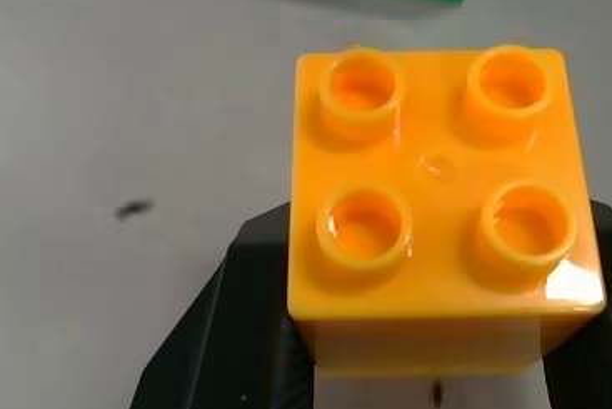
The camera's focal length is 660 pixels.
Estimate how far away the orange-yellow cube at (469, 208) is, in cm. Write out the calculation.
Real size ~ 3.4 cm
Endpoints: (290, 213), (589, 206)
Size in pixels = sqrt((589 - 290)**2 + (213 - 206)**2) = 299 px
Distance = focal length * real size / size in pixels = 660 * 3.4 / 299 = 7.5 cm
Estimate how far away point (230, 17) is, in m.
0.146
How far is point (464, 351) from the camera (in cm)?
8.3
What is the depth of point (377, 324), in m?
0.071
